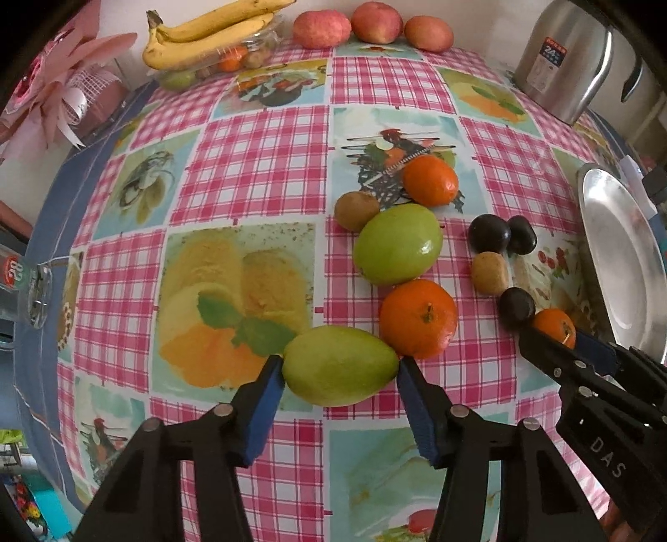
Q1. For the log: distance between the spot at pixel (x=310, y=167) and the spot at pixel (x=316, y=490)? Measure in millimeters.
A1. 212 mm

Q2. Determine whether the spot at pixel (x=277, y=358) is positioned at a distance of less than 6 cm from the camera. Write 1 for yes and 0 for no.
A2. 0

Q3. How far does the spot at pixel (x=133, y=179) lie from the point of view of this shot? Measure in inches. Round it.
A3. 7 in

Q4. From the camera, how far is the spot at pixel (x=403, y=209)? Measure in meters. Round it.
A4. 0.12 m

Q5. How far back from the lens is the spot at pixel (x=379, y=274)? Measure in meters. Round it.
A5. 0.12 m

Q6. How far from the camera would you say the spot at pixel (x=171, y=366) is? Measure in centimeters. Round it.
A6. 14 cm

